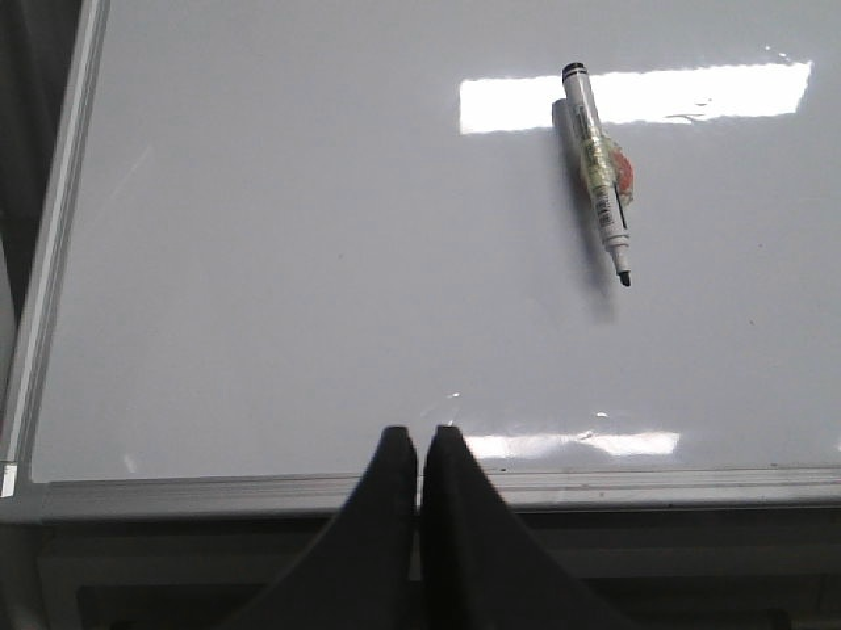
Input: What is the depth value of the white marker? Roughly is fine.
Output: 36 cm
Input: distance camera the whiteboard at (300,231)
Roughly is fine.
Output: 37 cm
